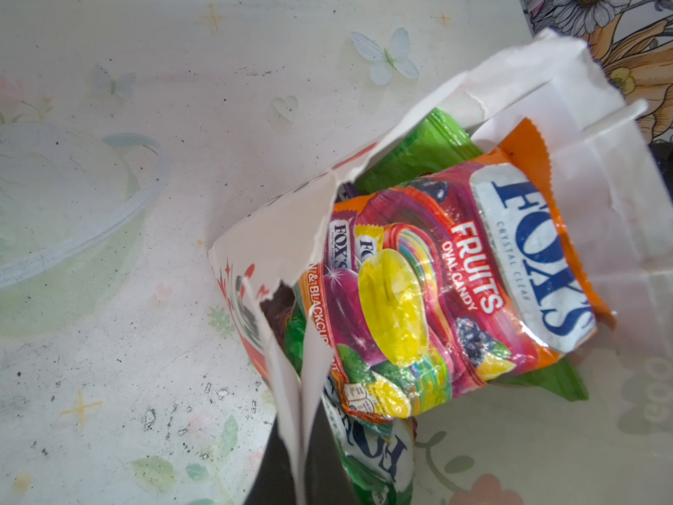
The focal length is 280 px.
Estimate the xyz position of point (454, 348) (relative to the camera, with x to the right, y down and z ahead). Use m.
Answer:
(0.055, 0.043, 0.146)

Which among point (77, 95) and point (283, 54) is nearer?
point (77, 95)

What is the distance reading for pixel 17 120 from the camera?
0.240 m

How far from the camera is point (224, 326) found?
11.70 inches

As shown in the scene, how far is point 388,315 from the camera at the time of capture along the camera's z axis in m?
0.142

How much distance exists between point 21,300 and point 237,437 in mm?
240

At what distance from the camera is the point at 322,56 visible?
387 millimetres

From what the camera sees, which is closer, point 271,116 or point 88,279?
point 88,279

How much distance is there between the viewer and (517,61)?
133mm

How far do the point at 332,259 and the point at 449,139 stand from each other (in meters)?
0.095

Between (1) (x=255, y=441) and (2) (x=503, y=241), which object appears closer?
(2) (x=503, y=241)

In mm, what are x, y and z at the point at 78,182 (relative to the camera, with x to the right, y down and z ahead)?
(-263, -67, 256)

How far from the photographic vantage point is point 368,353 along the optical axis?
144 millimetres

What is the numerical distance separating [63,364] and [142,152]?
0.686 ft

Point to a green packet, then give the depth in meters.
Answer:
(423, 148), 0.181 meters

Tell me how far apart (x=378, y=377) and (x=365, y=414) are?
0.074 feet

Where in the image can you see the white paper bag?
[628,244]

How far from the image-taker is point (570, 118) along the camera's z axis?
0.475ft

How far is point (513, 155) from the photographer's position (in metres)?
0.157
